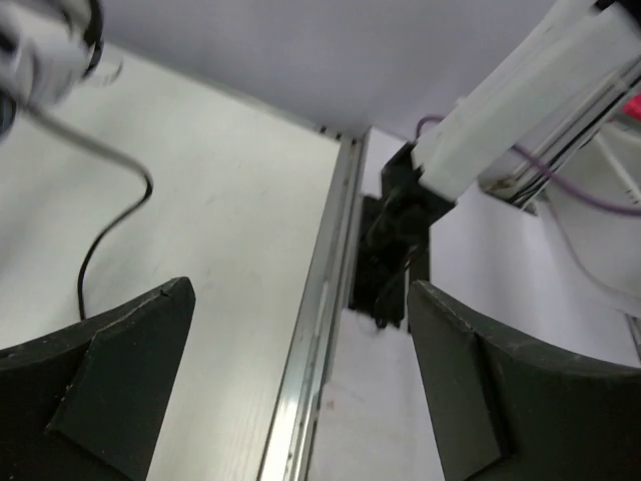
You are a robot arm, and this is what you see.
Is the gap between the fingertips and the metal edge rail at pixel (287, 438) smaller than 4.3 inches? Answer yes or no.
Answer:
no
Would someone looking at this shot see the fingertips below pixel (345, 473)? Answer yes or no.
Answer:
no
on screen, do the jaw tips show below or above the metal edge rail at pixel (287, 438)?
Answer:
above
